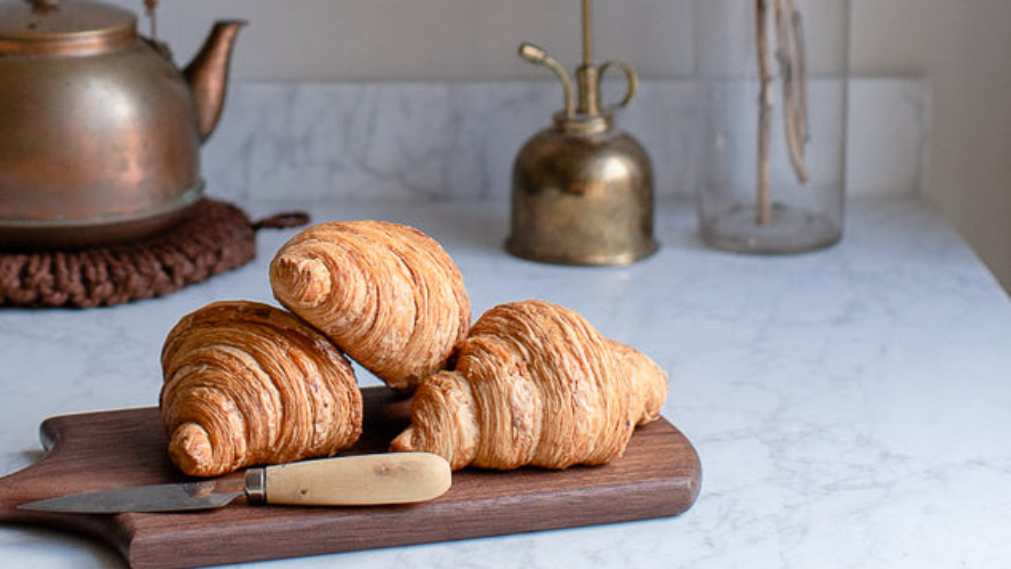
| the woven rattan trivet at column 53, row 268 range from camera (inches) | 59 |
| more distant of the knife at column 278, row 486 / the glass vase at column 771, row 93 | glass vase |
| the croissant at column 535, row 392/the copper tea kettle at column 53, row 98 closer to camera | croissant |
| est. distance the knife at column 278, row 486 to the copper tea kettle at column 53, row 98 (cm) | 32 |
